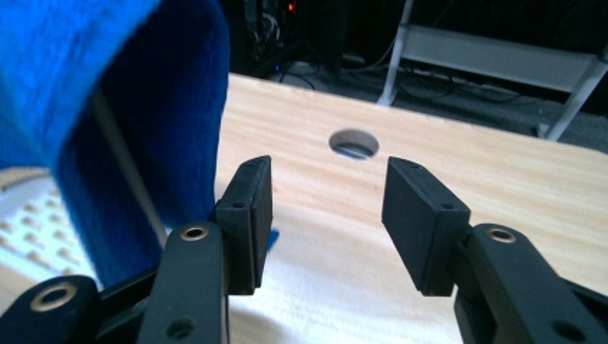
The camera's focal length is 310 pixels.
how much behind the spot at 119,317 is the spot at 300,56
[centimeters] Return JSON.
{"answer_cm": 190.1}

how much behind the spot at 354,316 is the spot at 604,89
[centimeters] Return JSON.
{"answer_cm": 135.8}

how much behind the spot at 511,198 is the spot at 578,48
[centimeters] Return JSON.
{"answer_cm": 116.9}

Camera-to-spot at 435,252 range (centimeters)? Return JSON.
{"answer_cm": 7.8}

